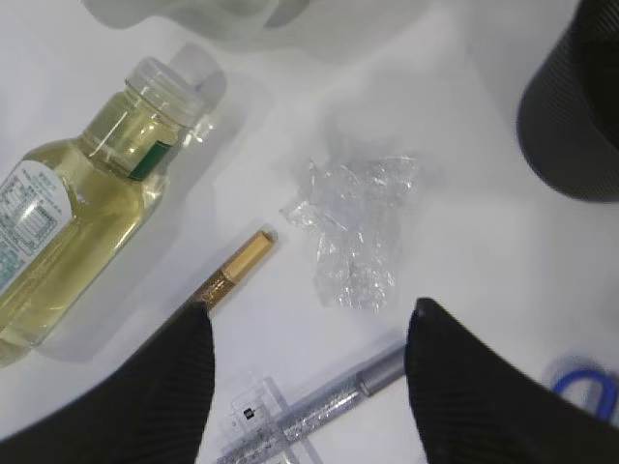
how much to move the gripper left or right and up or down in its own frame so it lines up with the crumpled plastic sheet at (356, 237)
right 3.1 centimeters, then down 5.0 centimeters
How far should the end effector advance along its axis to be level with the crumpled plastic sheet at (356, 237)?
13.8 centimeters
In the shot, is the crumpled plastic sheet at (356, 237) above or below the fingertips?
above
